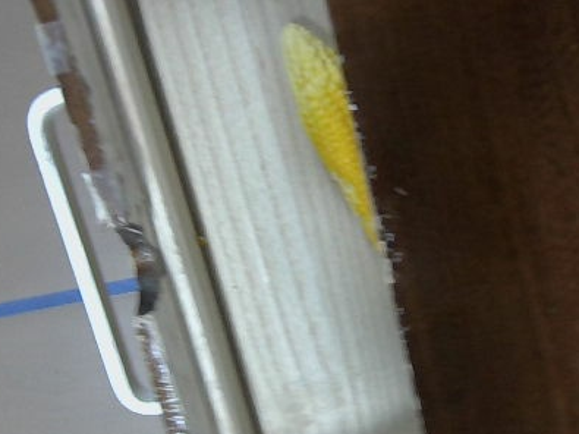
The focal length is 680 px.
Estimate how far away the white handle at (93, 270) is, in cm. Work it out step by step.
Physical size: about 16.7 cm
Edges: (39, 96), (138, 412)
Apparent size = sqrt((138 - 39)^2 + (412 - 96)^2) = 331 px
Depth = focal length * physical size / apparent size = 680 * 16.7 / 331 = 34.3 cm
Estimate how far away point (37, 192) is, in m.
0.48
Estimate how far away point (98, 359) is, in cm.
50.1
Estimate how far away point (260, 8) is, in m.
0.34
